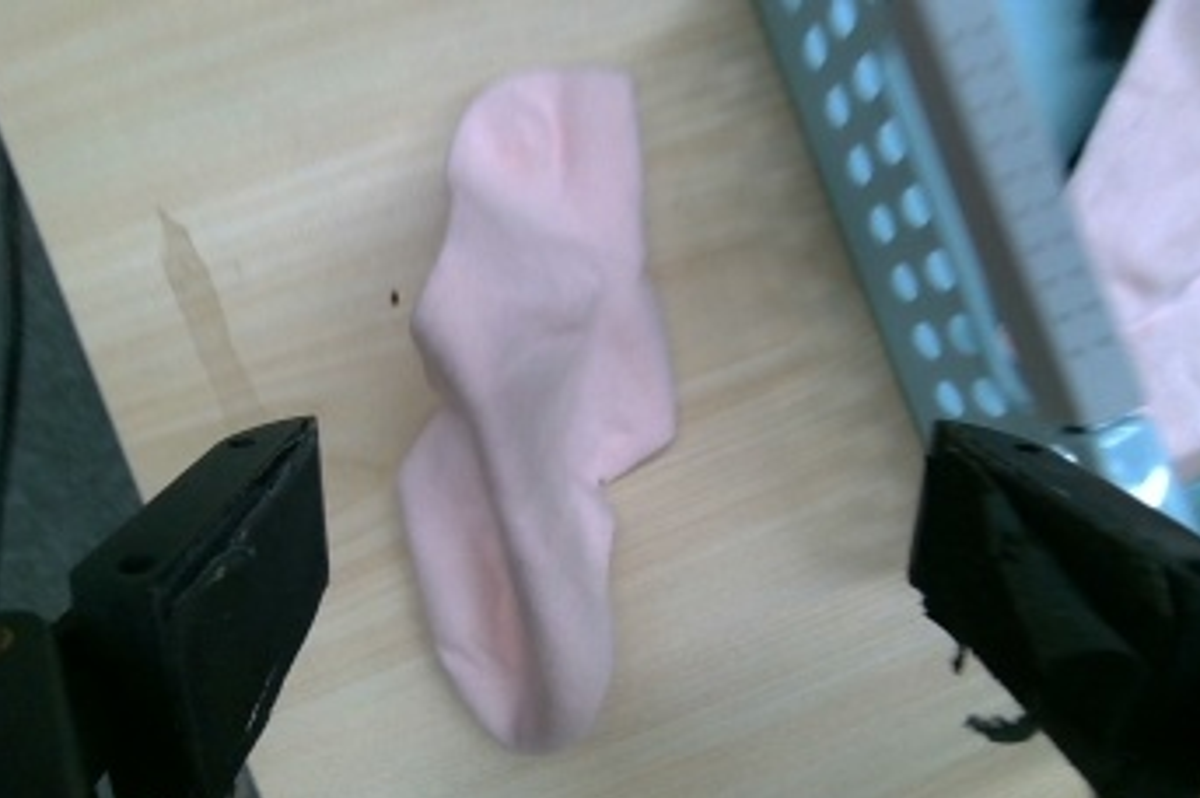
Measured from the camera, the closer of the pink sock seen at (540, 337) and the light blue perforated basket seen at (946, 89) is the light blue perforated basket.
To fit around the pink sock seen at (540, 337), the fingers should spread two inches.
Judging from the image, the pink sock seen at (540, 337) is about seven inches long.
The light blue perforated basket seen at (946, 89) and the pink sock seen at (540, 337) sit about four inches from each other.
